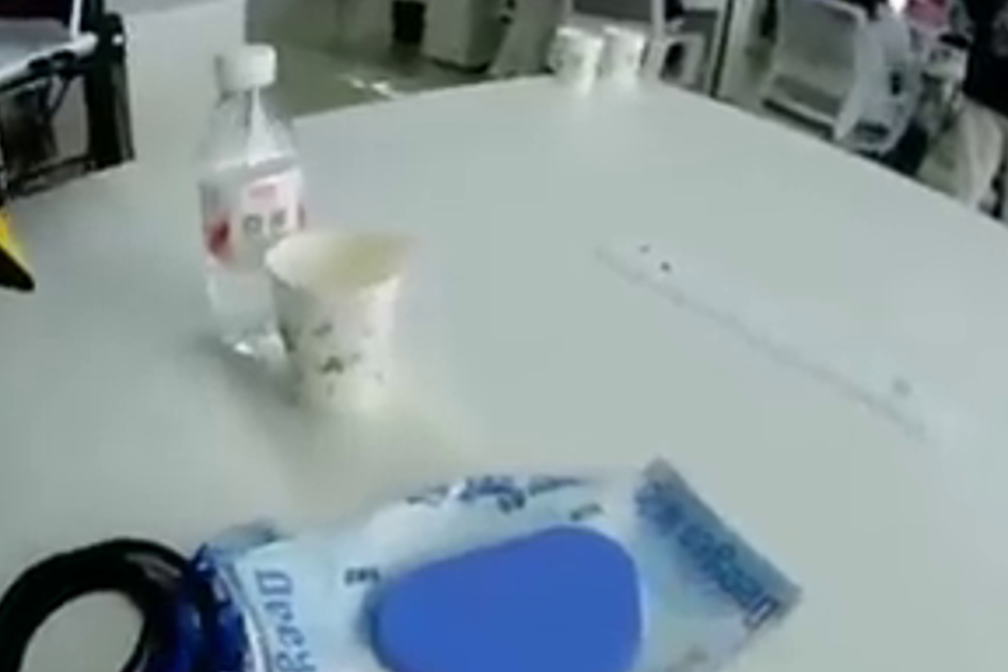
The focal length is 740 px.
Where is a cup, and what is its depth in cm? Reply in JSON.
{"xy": [337, 278], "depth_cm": 35.1}
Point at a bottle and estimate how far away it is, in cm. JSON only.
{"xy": [253, 173], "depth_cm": 34.7}
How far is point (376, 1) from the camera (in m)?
4.339
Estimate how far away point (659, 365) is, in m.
0.451
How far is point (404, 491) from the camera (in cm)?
34.5
